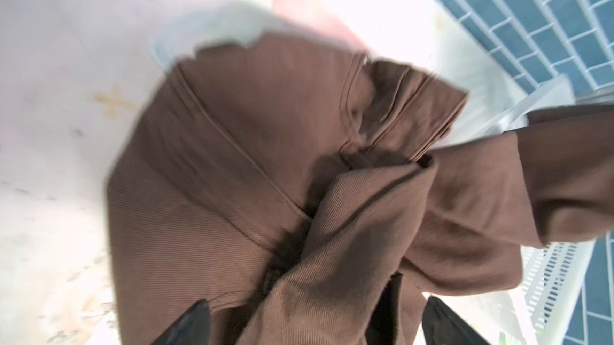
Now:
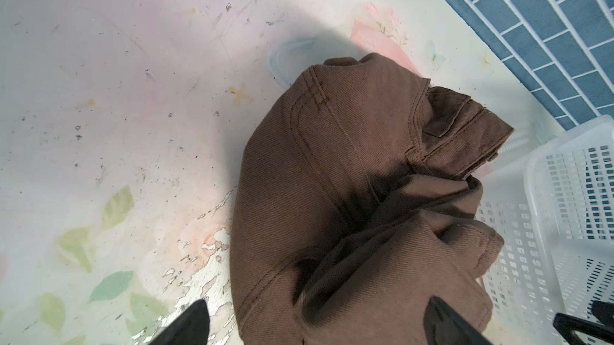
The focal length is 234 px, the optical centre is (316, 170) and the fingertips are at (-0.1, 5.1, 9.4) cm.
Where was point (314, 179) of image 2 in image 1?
[210, 210]
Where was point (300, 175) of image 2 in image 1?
[188, 208]
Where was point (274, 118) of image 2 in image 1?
[138, 139]
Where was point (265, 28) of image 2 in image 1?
[141, 4]
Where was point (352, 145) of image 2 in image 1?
[251, 159]
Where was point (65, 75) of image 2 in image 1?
out of view
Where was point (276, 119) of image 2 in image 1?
[140, 140]
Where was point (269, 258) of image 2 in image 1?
[164, 323]
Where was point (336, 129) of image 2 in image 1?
[222, 142]
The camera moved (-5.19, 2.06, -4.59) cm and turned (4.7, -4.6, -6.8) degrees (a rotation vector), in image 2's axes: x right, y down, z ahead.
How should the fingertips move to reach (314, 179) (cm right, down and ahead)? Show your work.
In image 1: (210, 210)
Lens distortion: small
Without the rotation = (210, 210) rotated by (-4.7, 4.6, 6.8) degrees = (225, 217)
Parallax in x = 225 - 314 = -89 px
Pixels from centre = 225 - 316 = -91 px
Depth = (focal length * move right - pixels from centre * move ahead) / parallax = (234 * (-5.19) - (-91) * (-4.59)) / (-89) = (-1214.46 - 417.69) / (-89) = -1632.15 / (-89) = 18.3 cm
Right of the camera = (x - centre x) * depth / focal length = (314 - 316) * 18.3 / 234 = -0.2 cm
Down from the camera = (y - centre y) * depth / focal length = (179 - 170) * 18.3 / 234 = 0.7 cm
From the fingertips = (right, down, depth) - fingertips = (-0.2, 0.7, 18.3) - (-0.1, 5.1, 9.4) = (-0.1, -4.4, 8.9) cm
Between the fingers? no
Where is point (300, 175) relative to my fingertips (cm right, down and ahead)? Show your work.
In image 1: (188, 208)
Lens distortion: small
Without the rotation = (188, 208) rotated by (-4.7, 4.6, 6.8) degrees = (205, 212)
Parallax in x = 205 - 300 = -95 px
Pixels from centre = 205 - 316 = -111 px
Depth = (focal length * move right - pixels from centre * move ahead) / parallax = (234 * (-5.19) - (-111) * (-4.59)) / (-95) = (-1214.46 - 509.49) / (-95) = -1723.95 / (-95) = 18.1 cm
Right of the camera = (x - centre x) * depth / focal length = (300 - 316) * 18.1 / 234 = -1.2 cm
Down from the camera = (y - centre y) * depth / focal length = (175 - 170) * 18.1 / 234 = 0.4 cm
From the fingertips = (right, down, depth) - fingertips = (-1.2, 0.4, 18.1) - (-0.1, 5.1, 9.4) = (-1.1, -4.7, 8.7) cm
Between the fingers? no
